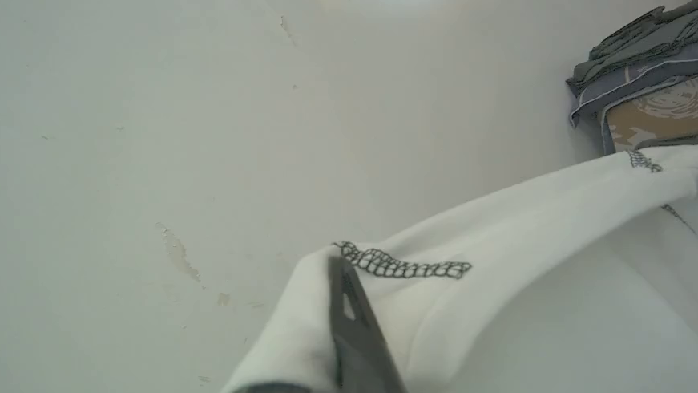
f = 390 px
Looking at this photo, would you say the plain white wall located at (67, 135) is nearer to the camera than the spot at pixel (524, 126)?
Yep
